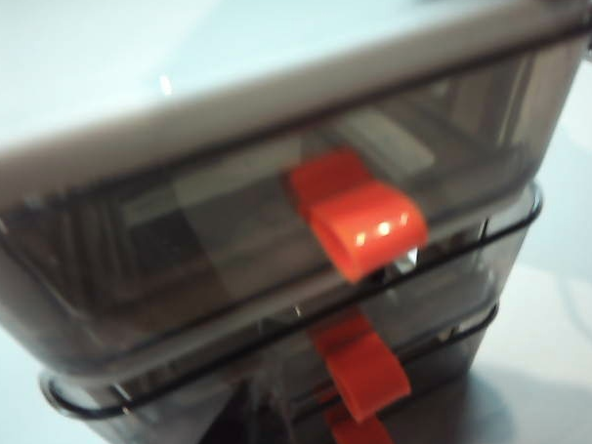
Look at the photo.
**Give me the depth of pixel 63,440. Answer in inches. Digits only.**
7.3

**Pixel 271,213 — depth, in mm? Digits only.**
86

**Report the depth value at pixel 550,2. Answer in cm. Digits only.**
8.4

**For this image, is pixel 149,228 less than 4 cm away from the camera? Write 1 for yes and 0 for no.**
0

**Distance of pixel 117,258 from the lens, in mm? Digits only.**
78

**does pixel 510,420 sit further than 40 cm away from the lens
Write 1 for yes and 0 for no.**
0

